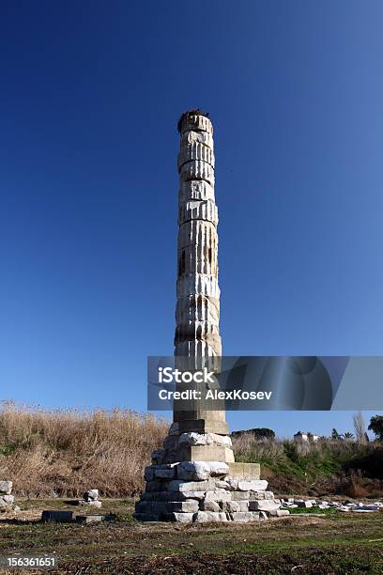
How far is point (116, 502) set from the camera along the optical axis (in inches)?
537

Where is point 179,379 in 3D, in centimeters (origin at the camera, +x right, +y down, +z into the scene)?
(-27, 207, 1136)

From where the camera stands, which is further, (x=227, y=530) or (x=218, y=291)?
(x=218, y=291)

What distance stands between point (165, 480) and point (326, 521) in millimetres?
3120

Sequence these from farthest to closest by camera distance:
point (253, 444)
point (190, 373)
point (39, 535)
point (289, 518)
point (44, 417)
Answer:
point (253, 444)
point (44, 417)
point (190, 373)
point (289, 518)
point (39, 535)

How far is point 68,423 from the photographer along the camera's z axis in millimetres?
19156

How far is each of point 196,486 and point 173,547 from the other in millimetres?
3462

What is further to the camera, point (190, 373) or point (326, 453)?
point (326, 453)

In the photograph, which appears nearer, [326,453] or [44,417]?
[44,417]

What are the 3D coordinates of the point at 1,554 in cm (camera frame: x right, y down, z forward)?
(-206, 290, 545)

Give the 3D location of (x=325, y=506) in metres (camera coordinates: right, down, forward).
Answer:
(3.35, 5.48, 12.55)

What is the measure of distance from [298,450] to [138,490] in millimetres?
10230

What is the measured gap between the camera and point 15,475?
15273 millimetres

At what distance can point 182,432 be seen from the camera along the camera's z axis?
10805mm

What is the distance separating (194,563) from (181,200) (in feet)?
31.2

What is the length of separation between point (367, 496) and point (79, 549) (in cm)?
1482

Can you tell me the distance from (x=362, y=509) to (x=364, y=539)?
578 centimetres

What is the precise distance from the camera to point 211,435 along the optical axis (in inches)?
410

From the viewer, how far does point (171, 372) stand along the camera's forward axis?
11.8 meters

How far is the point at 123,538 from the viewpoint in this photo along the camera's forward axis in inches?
269

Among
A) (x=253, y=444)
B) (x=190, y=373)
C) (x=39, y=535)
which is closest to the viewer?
(x=39, y=535)

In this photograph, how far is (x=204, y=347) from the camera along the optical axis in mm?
11531

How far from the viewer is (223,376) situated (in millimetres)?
11852
